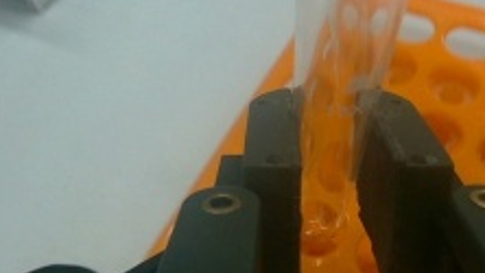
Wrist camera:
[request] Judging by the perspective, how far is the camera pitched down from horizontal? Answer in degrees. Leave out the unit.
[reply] 54
